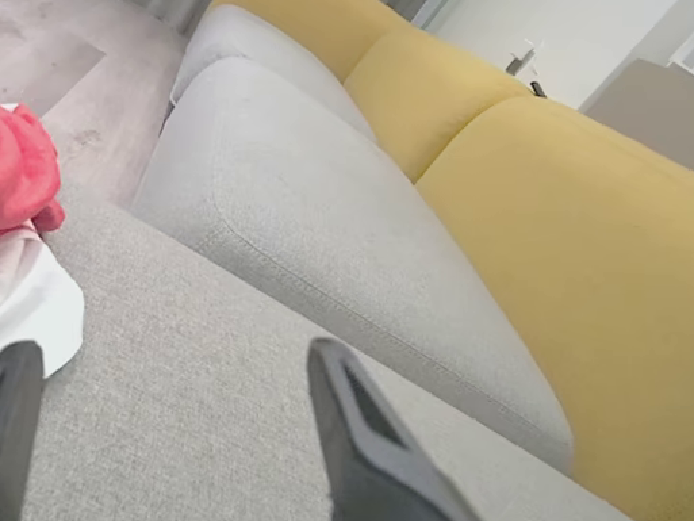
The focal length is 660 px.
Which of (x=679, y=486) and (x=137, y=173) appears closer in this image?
(x=679, y=486)

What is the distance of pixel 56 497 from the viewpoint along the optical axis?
200 mm

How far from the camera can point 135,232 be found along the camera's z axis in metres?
0.412

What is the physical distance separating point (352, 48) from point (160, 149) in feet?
6.089

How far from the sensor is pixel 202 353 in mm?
330

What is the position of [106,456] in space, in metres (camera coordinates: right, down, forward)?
(-0.087, 0.073, 0.228)

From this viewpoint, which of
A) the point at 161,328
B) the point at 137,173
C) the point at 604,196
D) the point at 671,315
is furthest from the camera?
the point at 137,173

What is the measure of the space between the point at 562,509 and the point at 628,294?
2.011 feet

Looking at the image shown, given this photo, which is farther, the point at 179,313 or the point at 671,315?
the point at 671,315

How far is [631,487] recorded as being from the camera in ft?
2.831

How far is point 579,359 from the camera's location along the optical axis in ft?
3.386

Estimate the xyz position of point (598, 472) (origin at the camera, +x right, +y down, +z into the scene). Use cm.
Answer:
(30.2, 26.4, 89.6)

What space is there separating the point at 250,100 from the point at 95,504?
40.46 inches

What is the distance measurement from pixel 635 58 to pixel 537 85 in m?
0.285

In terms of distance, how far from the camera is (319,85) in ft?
6.707

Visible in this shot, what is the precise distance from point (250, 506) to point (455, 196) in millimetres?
1392

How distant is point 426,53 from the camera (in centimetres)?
228.6

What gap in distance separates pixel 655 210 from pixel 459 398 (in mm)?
530

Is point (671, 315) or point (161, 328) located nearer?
point (161, 328)

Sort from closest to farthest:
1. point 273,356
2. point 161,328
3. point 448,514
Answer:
1. point 448,514
2. point 161,328
3. point 273,356

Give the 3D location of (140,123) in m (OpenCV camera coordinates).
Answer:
(-0.594, -0.404, 1.872)

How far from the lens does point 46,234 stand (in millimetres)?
326

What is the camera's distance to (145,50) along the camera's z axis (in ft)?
8.723
